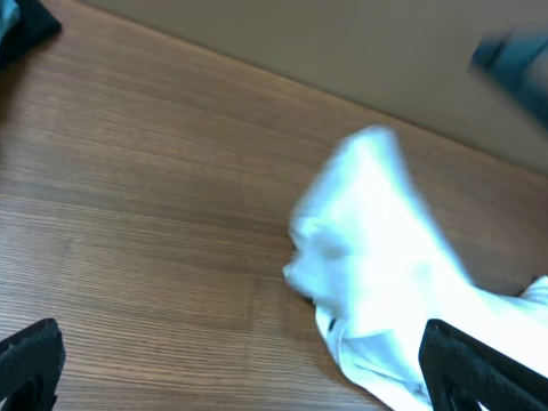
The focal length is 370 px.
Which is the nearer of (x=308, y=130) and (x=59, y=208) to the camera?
(x=59, y=208)

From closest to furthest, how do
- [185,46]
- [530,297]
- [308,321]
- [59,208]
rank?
1. [59,208]
2. [308,321]
3. [185,46]
4. [530,297]

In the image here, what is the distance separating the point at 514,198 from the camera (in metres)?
0.604

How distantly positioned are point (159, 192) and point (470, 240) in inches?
16.15

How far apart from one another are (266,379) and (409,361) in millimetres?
123

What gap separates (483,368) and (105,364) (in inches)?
10.56

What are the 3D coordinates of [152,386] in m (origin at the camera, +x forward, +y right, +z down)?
(0.273, -0.092, 0.138)

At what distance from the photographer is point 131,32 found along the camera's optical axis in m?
0.419

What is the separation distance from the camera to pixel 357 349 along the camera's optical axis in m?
0.343

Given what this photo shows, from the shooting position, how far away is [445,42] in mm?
451

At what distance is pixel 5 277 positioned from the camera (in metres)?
0.260

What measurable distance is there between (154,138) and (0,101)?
5.55 inches

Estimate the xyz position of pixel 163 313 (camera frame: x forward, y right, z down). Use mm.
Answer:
(300, -91, 89)

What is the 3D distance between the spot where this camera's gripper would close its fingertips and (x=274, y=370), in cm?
25.0

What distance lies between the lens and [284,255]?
0.376 metres

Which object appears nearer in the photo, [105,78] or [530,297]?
[105,78]

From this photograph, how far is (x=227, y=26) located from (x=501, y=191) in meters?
0.476

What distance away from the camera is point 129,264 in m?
0.305

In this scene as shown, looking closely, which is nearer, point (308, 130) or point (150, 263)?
point (150, 263)

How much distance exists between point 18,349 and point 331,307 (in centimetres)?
29.2

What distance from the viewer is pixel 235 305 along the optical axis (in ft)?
1.085

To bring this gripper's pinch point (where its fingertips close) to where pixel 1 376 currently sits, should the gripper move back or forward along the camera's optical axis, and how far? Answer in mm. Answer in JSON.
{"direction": "back", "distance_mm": 27}

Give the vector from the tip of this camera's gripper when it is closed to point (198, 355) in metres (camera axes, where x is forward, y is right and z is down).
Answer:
(0.203, -0.054, 0.089)

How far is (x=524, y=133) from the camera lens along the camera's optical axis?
23.16 inches

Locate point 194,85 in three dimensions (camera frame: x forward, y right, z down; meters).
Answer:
(0.425, -0.093, -0.140)

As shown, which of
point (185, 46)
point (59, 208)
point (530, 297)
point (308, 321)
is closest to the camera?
point (59, 208)

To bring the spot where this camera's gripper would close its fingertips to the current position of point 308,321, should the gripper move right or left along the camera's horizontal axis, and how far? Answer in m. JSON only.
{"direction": "right", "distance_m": 0.041}
